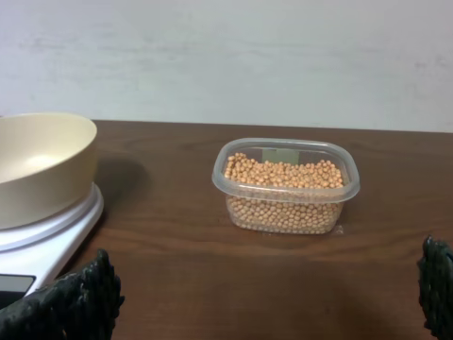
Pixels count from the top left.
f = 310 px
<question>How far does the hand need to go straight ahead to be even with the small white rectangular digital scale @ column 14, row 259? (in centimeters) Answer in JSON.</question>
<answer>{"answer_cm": 14.8}</answer>
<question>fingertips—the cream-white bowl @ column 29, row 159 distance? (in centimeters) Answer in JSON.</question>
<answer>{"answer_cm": 40.5}</answer>
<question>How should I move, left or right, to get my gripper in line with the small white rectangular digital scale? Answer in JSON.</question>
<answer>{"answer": "left"}</answer>
